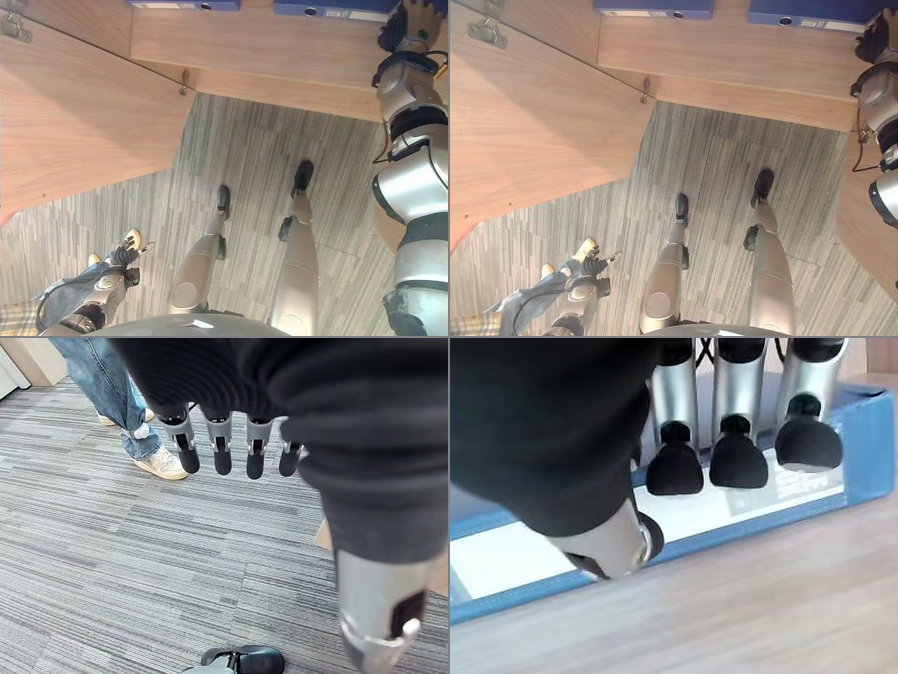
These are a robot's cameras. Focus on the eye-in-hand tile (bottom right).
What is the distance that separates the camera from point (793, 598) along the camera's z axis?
0.120 metres

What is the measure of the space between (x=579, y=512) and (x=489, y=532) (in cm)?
9.1

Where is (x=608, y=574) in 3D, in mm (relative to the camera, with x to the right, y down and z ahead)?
(-18, 19, 97)

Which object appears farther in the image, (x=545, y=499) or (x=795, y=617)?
(x=795, y=617)

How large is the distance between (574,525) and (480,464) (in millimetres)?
24

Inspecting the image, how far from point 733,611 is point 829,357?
0.085 meters

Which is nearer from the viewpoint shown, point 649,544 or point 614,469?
point 614,469

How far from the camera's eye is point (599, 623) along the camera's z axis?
0.428 feet

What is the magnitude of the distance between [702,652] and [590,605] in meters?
0.056

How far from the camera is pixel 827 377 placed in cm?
11.7

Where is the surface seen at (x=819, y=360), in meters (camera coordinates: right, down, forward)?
(0.044, -0.044, 0.113)

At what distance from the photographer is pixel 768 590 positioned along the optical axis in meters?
0.126

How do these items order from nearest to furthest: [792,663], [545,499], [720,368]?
1. [545,499]
2. [792,663]
3. [720,368]

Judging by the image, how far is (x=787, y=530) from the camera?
0.521 feet

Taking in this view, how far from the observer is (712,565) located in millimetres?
148

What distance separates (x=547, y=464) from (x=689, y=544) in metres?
0.104

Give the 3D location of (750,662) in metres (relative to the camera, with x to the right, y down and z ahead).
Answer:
(0.022, 0.045, 0.100)

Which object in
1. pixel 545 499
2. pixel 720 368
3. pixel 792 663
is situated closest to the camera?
pixel 545 499

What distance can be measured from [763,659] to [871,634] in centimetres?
3.1

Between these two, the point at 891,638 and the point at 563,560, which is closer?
the point at 891,638

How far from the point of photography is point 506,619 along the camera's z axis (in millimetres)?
147

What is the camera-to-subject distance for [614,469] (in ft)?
0.223

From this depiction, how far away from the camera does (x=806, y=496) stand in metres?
0.161
